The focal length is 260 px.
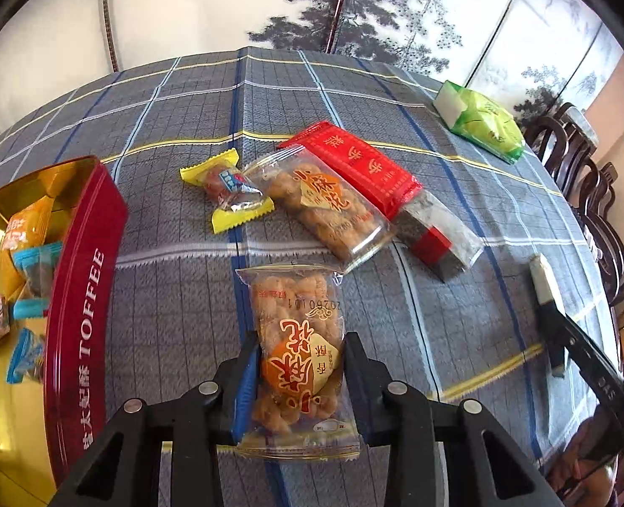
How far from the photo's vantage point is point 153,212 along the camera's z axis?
0.502 ft

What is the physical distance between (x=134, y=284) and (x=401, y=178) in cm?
20.5

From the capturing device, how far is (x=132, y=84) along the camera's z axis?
24.7 cm

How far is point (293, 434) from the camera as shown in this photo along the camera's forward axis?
0.315 ft

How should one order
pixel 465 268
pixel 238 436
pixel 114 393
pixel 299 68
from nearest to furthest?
pixel 238 436 < pixel 114 393 < pixel 465 268 < pixel 299 68

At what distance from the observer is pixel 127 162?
0.172 m

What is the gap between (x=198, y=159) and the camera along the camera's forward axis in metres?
0.181

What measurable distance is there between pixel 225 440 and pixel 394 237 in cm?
15.9

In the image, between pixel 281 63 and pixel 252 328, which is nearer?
pixel 252 328

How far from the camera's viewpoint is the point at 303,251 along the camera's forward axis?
0.159m

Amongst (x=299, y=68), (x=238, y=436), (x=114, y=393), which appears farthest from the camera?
(x=299, y=68)

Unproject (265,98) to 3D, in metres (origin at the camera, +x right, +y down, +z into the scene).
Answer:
(-0.048, -0.168, 0.240)

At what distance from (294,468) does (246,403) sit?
63 millimetres

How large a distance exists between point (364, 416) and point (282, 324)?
5.0cm

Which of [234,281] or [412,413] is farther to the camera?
[234,281]

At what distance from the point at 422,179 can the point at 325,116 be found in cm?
11.5

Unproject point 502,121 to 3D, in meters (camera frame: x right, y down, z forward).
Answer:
(0.284, -0.203, 0.270)

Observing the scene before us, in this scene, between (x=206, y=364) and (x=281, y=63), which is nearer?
(x=206, y=364)

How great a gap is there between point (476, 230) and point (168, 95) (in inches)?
14.20

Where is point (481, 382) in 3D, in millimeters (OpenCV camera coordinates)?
(120, 87, 136)

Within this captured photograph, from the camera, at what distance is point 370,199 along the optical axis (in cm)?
18.1

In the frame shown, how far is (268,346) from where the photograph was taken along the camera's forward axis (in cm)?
9.8

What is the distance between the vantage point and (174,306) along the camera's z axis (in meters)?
0.127
